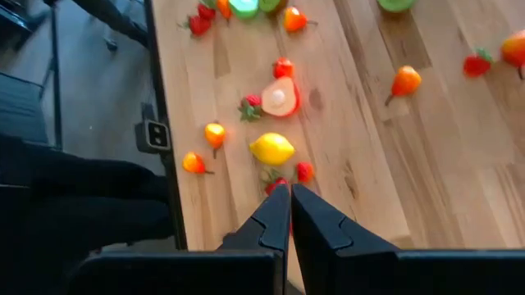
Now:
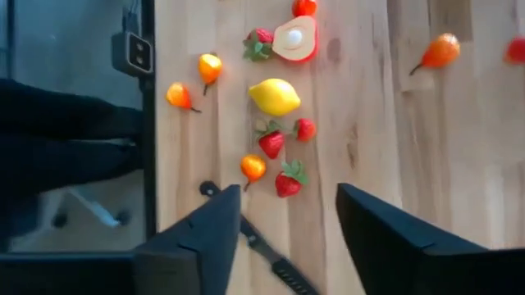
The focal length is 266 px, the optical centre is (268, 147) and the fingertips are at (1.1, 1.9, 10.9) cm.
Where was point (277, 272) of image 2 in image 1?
out of view
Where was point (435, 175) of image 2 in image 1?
[432, 190]
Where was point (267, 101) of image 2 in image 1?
[265, 154]
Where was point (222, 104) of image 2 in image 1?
[230, 163]
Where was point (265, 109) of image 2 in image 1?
[265, 161]
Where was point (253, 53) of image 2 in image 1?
[248, 116]
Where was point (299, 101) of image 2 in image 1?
[292, 148]
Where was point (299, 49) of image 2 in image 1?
[283, 105]
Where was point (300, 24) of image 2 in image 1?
[281, 84]
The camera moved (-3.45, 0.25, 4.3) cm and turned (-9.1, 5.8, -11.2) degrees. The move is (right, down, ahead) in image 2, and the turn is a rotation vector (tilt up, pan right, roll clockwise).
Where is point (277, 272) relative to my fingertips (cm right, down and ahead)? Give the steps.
In image 1: out of view, so can't triangulate
Depth ~ 32.2 cm
Right of the camera = (x - centre x) * depth / focal length = (277 - 268) * 32.2 / 266 = 1.1 cm
Down from the camera = (y - centre y) * depth / focal length = (272 - 147) * 32.2 / 266 = 15.1 cm
From the fingertips = (right, down, depth) - fingertips = (1.1, 15.1, 32.2) - (1.1, 1.9, 10.9) = (0.0, 13.2, 21.3) cm
Between the fingers? no
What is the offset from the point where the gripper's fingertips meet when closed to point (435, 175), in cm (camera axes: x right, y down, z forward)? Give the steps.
In image 1: (432, 190)
Lens distortion: small
Without the rotation = (432, 190) rotated by (9.1, -5.8, 11.2) degrees = (388, 173)
Disparity in x = 388 - 435 = -47 px
Pixels from centre = 388 - 268 = 120 px
Depth = (focal length * move right - pixels from centre * move ahead) / disparity = (266 * (-3.45) - 120 * 4.3) / (-47) = (-917.7 - 516) / (-47) = -1433.7 / (-47) = 30.5 cm
Right of the camera ~ 19.5 cm
Down from the camera ~ 3.2 cm
From the fingertips = (right, down, depth) - fingertips = (19.5, 3.2, 30.5) - (1.1, 1.9, 10.9) = (18.4, 1.3, 19.6) cm
Between the fingers? no
